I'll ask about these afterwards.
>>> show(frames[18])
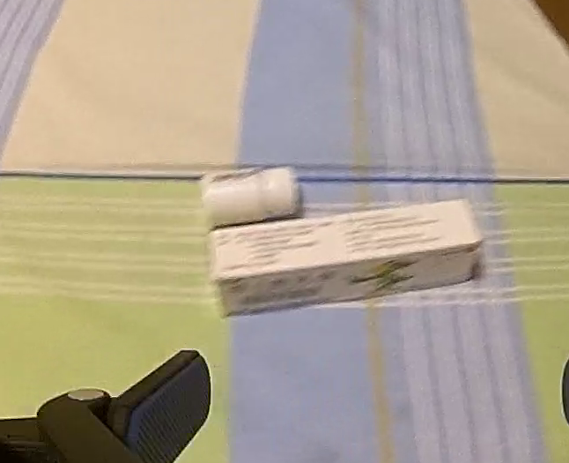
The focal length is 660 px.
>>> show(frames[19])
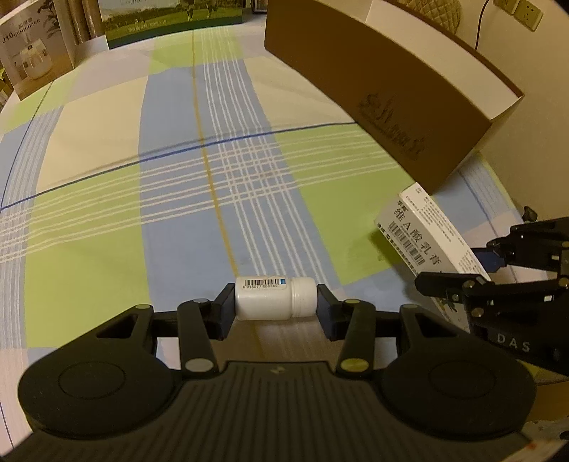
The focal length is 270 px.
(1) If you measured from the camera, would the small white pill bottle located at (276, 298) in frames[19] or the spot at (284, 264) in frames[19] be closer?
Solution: the small white pill bottle located at (276, 298) in frames[19]
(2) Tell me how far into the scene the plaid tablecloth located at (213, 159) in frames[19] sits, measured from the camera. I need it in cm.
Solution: 24.5 centimeters
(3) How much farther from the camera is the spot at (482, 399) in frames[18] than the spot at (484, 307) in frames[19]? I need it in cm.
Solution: 18.2 centimeters
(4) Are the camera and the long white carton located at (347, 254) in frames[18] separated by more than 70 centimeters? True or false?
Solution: false
